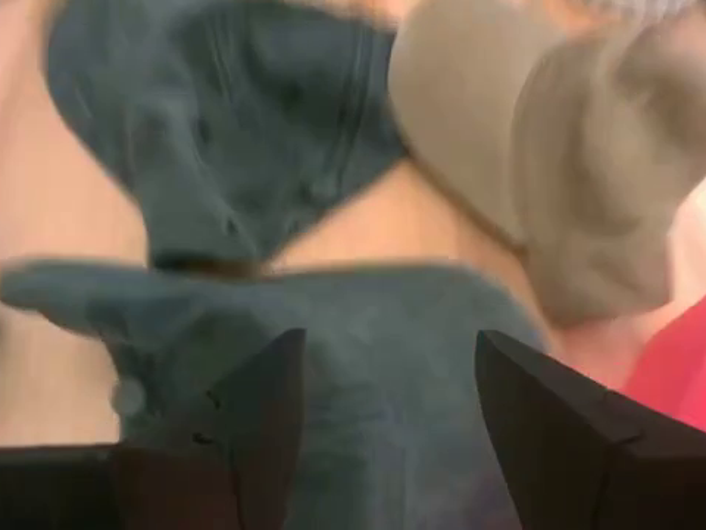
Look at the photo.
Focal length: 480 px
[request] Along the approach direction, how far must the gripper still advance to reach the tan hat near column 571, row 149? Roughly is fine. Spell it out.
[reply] thirteen centimetres
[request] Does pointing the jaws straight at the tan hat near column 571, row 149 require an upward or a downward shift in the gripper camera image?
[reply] up
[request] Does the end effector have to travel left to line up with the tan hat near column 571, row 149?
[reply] no
